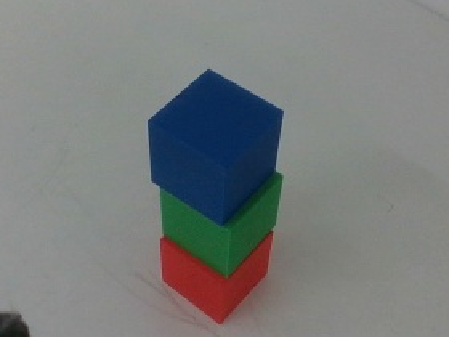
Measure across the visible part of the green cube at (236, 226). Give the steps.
Actual size ≈ 6.4 cm
Edge pixels: (169, 237), (275, 220)
Size in pixels = √((275 - 169)² + (237 - 220)²) = 107 px
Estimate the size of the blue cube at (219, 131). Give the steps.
Actual size ≈ 6.7 cm
Edge pixels: (178, 196), (246, 91)
Size in pixels = √((246 - 178)² + (196 - 91)²) = 125 px
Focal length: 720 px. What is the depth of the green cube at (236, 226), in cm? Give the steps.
Depth = focal length · actual size / size in pixels = 720 · 6.4 / 107 = 43.1 cm
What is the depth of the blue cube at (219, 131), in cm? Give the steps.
Depth = focal length · actual size / size in pixels = 720 · 6.7 / 125 = 38.6 cm
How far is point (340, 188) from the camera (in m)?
0.54
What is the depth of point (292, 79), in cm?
60.5
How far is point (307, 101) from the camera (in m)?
0.59
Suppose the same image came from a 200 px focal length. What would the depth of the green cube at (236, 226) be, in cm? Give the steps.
Depth = focal length · actual size / size in pixels = 200 · 6.4 / 107 = 12.0 cm
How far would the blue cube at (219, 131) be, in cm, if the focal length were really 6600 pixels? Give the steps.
Depth = focal length · actual size / size in pixels = 6600 · 6.7 / 125 = 353.8 cm
